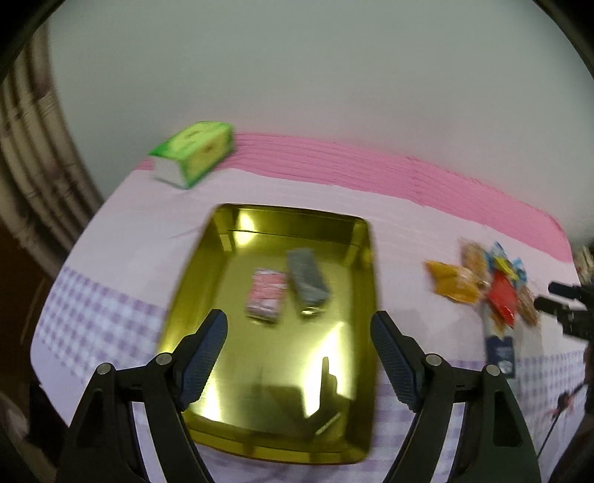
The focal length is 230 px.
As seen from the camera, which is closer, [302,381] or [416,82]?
[302,381]

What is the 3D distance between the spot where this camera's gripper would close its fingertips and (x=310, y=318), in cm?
11.6

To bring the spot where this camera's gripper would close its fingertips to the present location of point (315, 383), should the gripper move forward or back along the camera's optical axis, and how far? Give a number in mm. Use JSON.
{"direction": "forward", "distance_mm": 69}

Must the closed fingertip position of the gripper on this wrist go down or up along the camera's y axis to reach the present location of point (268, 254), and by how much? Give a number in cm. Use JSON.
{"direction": "up", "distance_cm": 3.1}

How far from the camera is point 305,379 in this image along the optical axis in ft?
0.66

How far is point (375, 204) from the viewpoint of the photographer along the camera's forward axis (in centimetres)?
35.3

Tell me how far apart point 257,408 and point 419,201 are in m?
0.40

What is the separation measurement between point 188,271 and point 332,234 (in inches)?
6.79

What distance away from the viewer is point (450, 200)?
14.73 inches

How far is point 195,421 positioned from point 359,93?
1.858 feet

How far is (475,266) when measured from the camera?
0.27 metres

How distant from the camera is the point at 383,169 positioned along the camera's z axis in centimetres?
41.2

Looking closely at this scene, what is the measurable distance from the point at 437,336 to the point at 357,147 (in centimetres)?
40.4

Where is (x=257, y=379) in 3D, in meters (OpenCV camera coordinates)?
(-0.040, 0.126, 0.200)

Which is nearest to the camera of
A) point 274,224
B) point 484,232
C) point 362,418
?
point 362,418

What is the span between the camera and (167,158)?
32.6cm

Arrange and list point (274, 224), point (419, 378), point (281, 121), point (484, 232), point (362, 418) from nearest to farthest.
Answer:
1. point (419, 378)
2. point (362, 418)
3. point (274, 224)
4. point (484, 232)
5. point (281, 121)

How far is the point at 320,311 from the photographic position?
0.24 m

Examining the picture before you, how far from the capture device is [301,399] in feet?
0.62

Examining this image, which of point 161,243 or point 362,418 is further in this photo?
point 161,243

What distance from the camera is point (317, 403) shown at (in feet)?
0.61

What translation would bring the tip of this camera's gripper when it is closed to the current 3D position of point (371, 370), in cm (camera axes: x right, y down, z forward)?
(6.6, 7.2, 4.8)

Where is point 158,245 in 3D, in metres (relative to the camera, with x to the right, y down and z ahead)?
(-0.203, -0.008, 0.292)

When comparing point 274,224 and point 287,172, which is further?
point 287,172

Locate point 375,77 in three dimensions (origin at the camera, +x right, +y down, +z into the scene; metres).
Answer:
(0.148, -0.332, 0.329)

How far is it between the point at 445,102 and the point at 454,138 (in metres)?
0.08

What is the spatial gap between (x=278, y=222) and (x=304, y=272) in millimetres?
80
